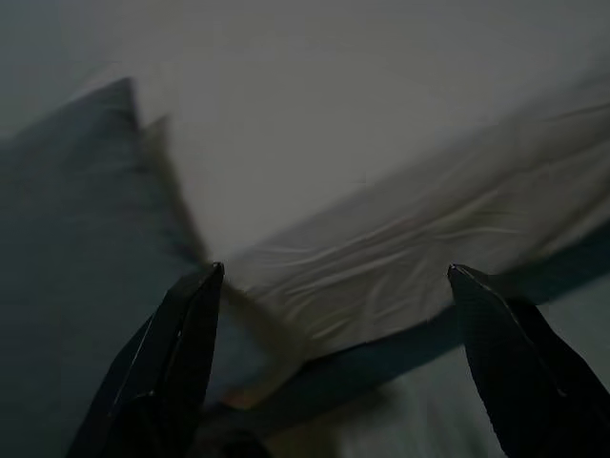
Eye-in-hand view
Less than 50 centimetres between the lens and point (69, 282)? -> yes
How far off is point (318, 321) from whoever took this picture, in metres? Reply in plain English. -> The estimated depth of point (318, 321) from the camera is 0.412 metres.
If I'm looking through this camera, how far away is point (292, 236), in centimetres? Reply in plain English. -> In camera coordinates, point (292, 236) has a depth of 34.1 centimetres.
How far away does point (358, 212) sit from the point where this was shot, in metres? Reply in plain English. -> In camera coordinates, point (358, 212) has a depth of 0.338 metres.
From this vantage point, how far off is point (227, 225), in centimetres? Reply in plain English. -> The z-distance from the camera to point (227, 225) is 35.9 centimetres.
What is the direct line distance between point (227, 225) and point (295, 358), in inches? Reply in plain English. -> The distance separating point (227, 225) and point (295, 358) is roughly 7.6 inches.
